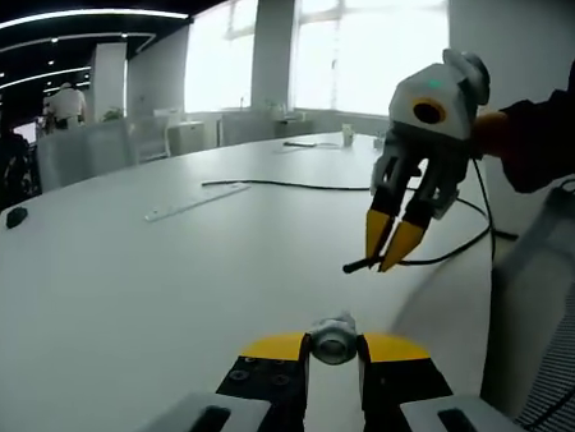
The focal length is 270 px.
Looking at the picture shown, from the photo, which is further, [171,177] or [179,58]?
[179,58]

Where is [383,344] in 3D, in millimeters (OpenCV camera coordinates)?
(35, 50, 91)

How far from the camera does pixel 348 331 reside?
0.375ft

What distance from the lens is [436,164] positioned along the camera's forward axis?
0.698ft

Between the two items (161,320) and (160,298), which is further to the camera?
(160,298)

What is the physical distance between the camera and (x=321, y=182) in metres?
0.76

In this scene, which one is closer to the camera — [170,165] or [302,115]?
[170,165]

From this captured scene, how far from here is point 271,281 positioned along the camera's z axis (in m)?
0.34

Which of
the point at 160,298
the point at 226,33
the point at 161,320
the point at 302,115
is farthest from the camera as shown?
the point at 226,33

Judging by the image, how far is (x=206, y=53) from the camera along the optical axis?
147.63 inches

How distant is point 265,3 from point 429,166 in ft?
12.43

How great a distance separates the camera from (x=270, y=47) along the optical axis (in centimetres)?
295.0

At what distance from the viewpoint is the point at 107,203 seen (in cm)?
60.7

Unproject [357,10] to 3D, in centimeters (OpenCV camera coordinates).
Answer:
(62.9, -215.9, 216.9)

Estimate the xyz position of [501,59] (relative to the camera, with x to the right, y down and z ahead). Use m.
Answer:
(1.707, -1.330, 1.426)

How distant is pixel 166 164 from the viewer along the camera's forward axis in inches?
40.25

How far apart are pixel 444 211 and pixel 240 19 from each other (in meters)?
4.16

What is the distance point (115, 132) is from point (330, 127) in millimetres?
2293

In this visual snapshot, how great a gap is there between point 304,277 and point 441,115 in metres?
0.25

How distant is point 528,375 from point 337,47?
10.015ft

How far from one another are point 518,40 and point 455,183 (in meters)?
2.46

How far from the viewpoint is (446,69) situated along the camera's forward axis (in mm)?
169

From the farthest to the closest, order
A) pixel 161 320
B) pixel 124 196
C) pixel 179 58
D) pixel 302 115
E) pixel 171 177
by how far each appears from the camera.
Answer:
1. pixel 179 58
2. pixel 302 115
3. pixel 171 177
4. pixel 124 196
5. pixel 161 320
